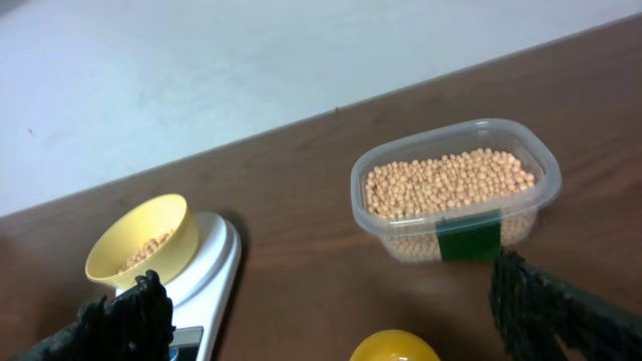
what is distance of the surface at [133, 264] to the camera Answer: 14.2 inches.
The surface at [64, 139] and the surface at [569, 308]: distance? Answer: 34.1 inches.
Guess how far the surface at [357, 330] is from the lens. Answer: 10.6 inches.
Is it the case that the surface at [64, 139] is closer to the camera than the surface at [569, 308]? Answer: No.
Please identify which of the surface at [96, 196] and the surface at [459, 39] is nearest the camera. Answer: The surface at [459, 39].
